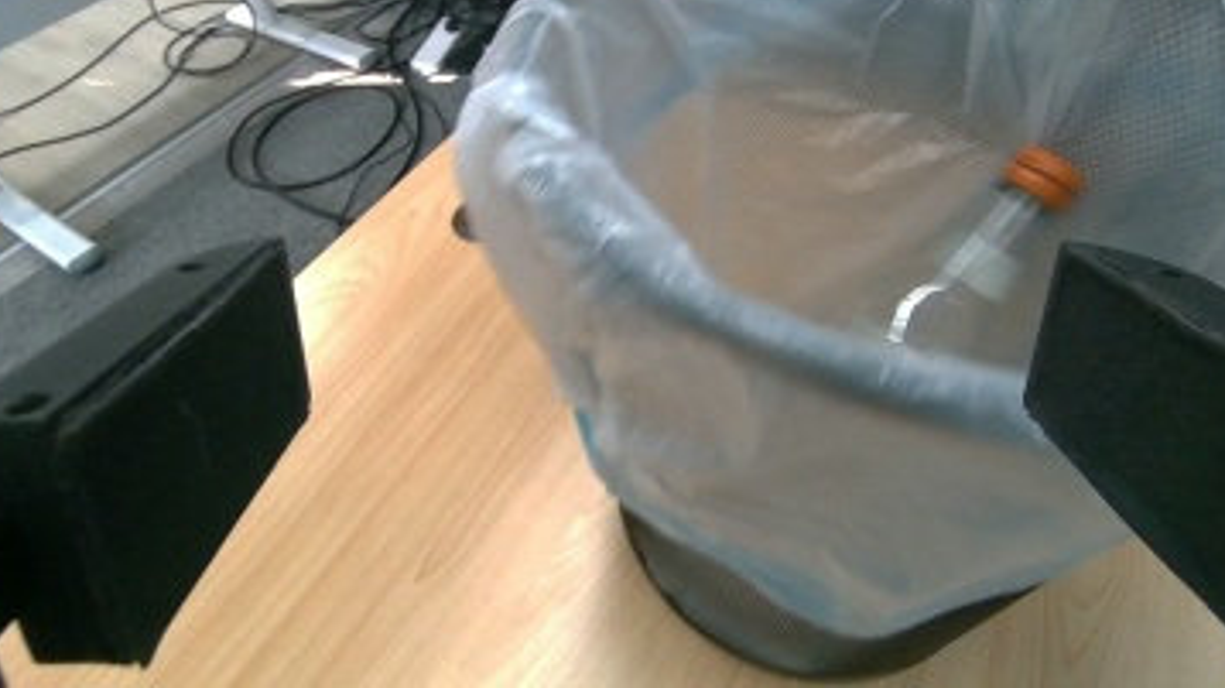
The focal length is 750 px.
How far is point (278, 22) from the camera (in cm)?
194.6
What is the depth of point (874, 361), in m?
0.131
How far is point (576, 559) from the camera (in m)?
0.378
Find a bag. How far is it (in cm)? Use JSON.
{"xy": [922, 138], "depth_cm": 31.3}
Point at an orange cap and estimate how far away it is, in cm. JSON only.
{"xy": [1041, 179], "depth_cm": 28.6}
